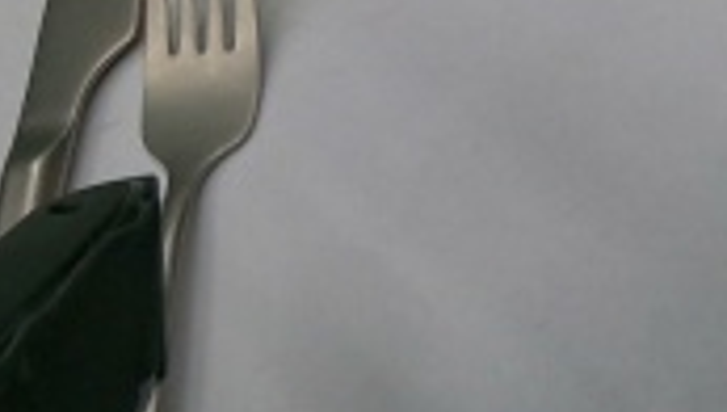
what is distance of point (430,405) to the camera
Close to 14.2 centimeters.

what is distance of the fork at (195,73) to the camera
Close to 18.2 centimeters.

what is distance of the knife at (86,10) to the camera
Close to 19.5 centimeters.

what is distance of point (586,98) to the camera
Close to 16.4 centimeters.

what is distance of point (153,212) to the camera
Close to 9.3 centimeters.

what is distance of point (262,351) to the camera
Close to 15.1 centimeters.

